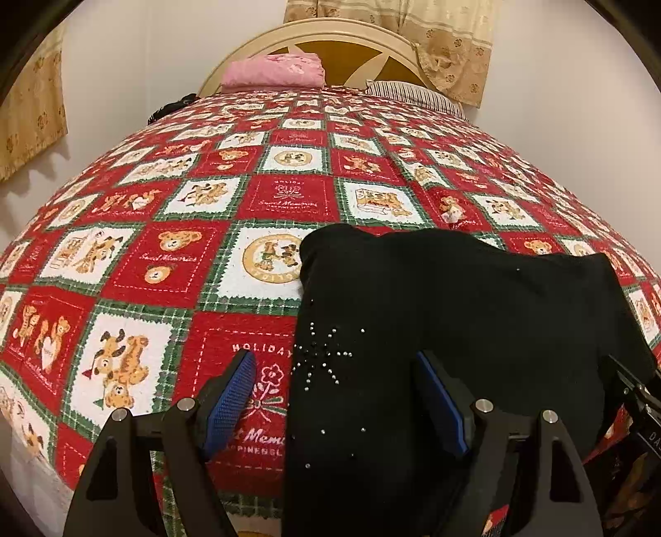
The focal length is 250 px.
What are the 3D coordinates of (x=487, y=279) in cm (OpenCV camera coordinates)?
(9.3, -0.3, 13.2)

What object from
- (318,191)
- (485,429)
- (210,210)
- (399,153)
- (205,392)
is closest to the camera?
(485,429)

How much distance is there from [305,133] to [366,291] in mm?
364

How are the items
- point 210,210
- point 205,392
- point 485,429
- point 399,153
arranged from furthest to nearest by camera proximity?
point 399,153, point 210,210, point 205,392, point 485,429

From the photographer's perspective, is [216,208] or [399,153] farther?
[399,153]

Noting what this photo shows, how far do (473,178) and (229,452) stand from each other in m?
0.426

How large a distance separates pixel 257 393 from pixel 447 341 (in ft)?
0.317

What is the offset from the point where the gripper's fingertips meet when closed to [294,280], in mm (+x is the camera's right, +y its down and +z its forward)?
(-24, -37, 33)

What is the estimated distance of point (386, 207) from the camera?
24.1 cm

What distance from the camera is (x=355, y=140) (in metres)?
0.378

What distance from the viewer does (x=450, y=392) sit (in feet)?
0.251

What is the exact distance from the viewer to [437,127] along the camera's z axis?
0.623 meters

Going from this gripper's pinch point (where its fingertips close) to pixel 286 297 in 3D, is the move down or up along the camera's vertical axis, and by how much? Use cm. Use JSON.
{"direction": "up", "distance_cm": 2.7}

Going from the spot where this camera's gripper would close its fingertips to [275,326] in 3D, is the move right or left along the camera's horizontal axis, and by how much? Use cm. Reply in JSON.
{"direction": "left", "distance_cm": 3.2}

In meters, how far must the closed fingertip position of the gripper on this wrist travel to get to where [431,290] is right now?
0.063

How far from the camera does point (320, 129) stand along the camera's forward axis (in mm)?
400

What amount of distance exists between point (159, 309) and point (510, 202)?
1.300 feet

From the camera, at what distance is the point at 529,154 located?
1.439 m

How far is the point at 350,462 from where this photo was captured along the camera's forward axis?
7.7 cm

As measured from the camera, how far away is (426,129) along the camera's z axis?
563 mm

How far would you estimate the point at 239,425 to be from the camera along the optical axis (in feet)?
0.329

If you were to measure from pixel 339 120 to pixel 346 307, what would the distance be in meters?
0.521

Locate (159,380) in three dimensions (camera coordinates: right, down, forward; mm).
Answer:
(-93, 51, 106)

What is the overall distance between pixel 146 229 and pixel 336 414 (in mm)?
225

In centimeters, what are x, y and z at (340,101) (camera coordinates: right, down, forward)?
(3.0, -66.9, 75.6)

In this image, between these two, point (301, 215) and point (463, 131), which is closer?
point (301, 215)

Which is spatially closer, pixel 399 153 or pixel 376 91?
pixel 399 153
